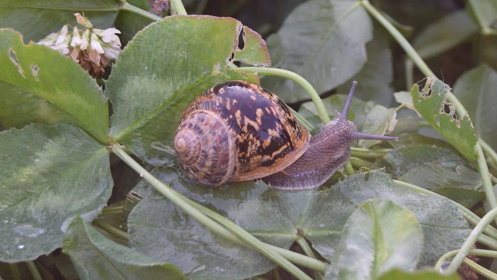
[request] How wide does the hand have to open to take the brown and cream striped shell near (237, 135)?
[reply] about 2.3 cm
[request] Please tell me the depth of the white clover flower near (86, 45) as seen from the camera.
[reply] about 14.4 cm
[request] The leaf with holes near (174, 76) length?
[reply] about 3.9 cm
